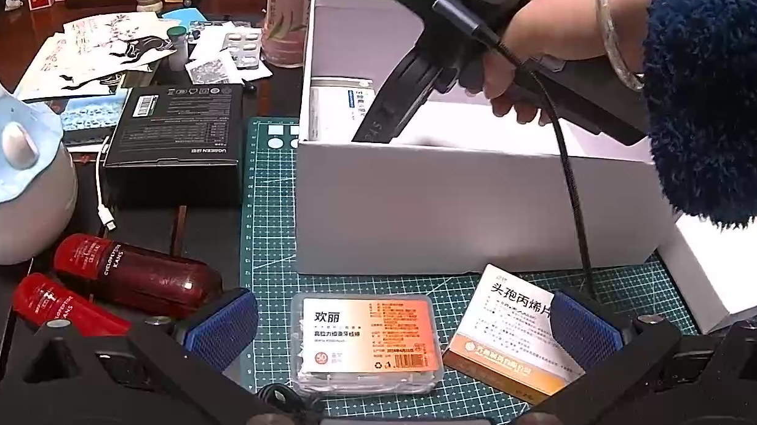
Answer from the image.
<question>Please estimate the real-world length of the orange label at pixel x=368, y=337, taking its longest visible dimension. [mm]</question>
<answer>About 72 millimetres</answer>
<question>Which is closest to the camera between the green cutting mat at pixel x=272, y=248 and the orange label at pixel x=368, y=337?</question>
<answer>The orange label</answer>
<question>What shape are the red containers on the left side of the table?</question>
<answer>They are roughly cylindrical, like bottles.</answer>
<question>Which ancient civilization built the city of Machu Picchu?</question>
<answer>The Inca</answer>
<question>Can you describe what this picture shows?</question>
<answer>A hand holds a dark device with a cable over an open white box on a cluttered table, with small packages, red bottles and a black box around it and gripper jaws at the bottom.</answer>
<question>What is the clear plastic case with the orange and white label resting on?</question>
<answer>A green cutting mat</answer>
